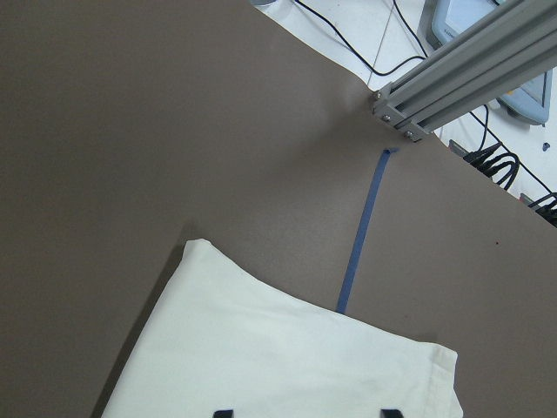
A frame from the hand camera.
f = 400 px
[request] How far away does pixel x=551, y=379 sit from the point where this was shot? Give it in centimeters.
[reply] 47.2 centimeters
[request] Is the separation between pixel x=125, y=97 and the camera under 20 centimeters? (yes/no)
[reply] no
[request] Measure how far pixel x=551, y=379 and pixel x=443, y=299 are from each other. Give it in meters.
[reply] 0.188 meters
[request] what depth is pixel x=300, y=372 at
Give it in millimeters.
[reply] 328 millimeters
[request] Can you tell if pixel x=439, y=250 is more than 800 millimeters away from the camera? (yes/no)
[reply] no
